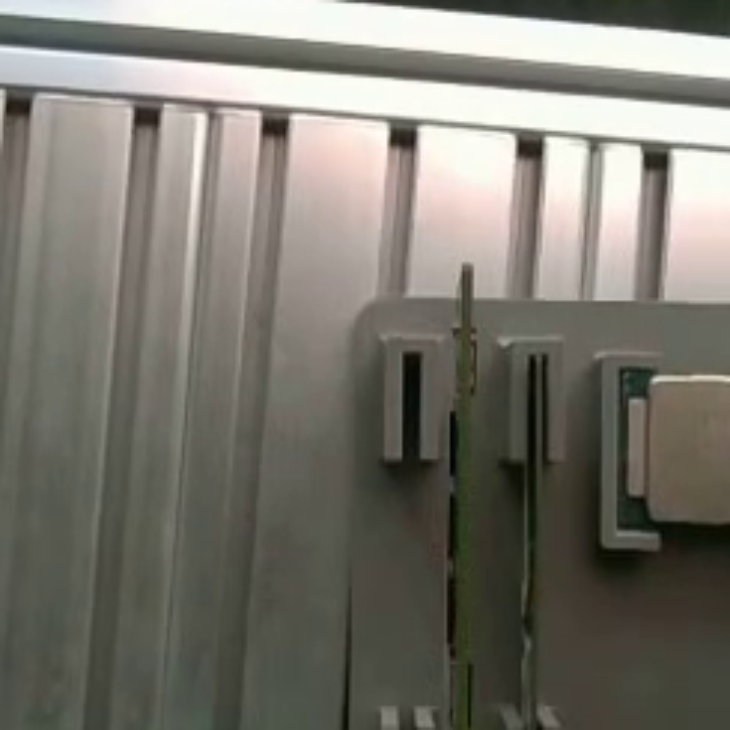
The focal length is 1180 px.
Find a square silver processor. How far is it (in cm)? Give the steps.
Pixel: (716, 427)
Edges: (718, 376), (718, 522)
Apparent size = 522 - 376 = 146 px
Real size ≈ 4.3 cm
Depth = focal length × real size / apparent size = 1180 × 4.3 / 146 = 34.8 cm
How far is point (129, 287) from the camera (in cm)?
36.3
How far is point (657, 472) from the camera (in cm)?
34.4
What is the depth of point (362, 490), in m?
0.358
